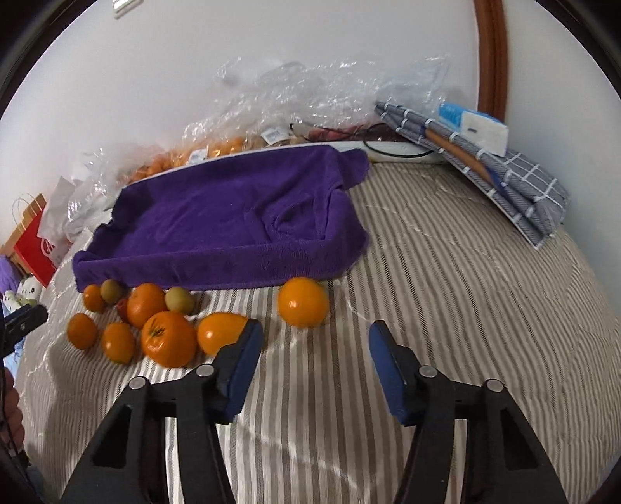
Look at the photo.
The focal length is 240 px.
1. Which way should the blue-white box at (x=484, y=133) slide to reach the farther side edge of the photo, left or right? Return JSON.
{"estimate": "left"}
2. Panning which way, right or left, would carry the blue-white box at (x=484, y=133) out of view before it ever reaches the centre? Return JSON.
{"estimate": "left"}
